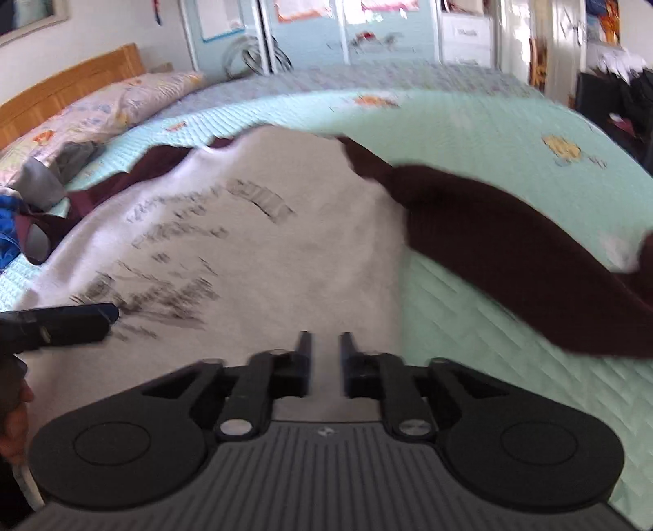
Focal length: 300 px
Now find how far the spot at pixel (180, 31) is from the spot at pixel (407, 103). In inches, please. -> 99.2 inches
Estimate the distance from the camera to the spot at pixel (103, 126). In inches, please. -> 35.0 inches
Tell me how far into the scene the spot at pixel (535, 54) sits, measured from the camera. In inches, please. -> 106.1 inches
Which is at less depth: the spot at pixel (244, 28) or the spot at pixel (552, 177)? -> the spot at pixel (552, 177)
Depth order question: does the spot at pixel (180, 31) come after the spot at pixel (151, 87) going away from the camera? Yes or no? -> yes
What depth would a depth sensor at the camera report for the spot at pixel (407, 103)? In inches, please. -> 22.6 inches
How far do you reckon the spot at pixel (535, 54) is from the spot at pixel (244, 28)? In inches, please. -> 149.2 inches
